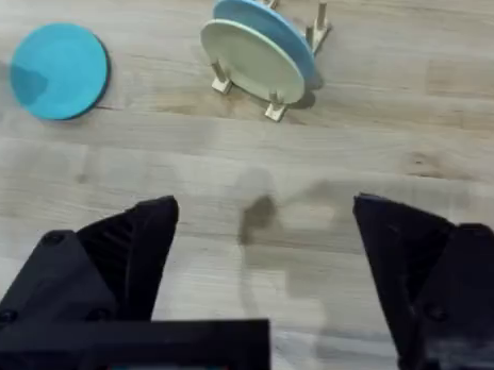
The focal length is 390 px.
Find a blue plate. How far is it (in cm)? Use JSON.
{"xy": [61, 64], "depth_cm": 45.3}
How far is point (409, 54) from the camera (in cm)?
43.8
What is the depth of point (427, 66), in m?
0.436
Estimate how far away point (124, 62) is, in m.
0.454
